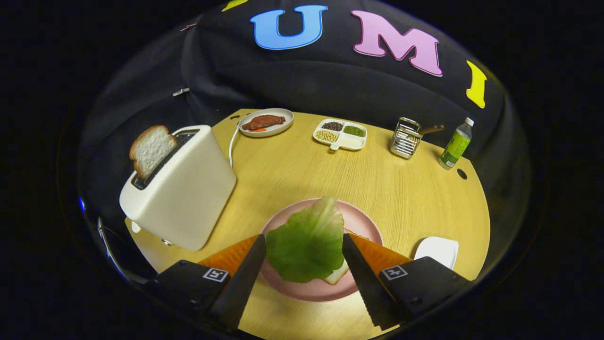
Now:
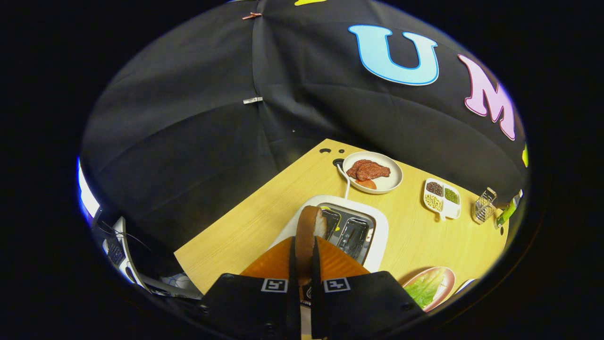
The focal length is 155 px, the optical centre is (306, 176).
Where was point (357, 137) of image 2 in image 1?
[268, 102]
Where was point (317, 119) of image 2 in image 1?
[233, 95]
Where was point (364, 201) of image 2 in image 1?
[250, 144]
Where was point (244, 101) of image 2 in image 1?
[173, 94]
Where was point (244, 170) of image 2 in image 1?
hidden
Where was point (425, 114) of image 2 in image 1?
[316, 66]
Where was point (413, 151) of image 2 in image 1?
[314, 102]
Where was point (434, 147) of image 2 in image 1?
[334, 93]
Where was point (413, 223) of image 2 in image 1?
[298, 156]
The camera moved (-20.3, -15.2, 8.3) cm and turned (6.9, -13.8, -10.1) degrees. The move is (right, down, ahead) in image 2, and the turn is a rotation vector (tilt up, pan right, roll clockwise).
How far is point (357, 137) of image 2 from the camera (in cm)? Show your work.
In image 1: (268, 102)
Lens distortion: too large to triangulate
Estimated depth ≈ 65.7 cm
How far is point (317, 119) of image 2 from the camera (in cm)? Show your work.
In image 1: (233, 95)
Lens distortion: too large to triangulate
Estimated depth ≈ 71.7 cm
